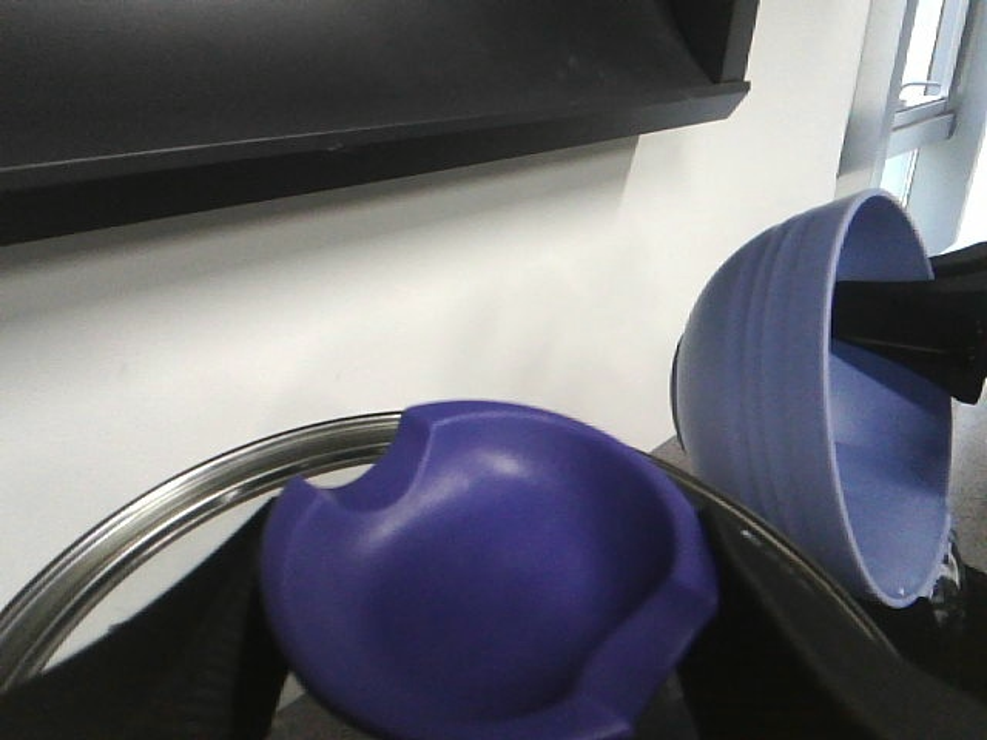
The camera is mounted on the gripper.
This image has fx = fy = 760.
Distance of the lighter blue bowl at (810, 427) from the gripper fingertips? Reply in plain English.
Answer:
From the end effector fingertips to the lighter blue bowl at (810, 427) it is 5.7 in.
Check whether the smooth purple-blue dished knob sits less than 2 in away from the jaw tips. (Y/N)
Answer:
Y
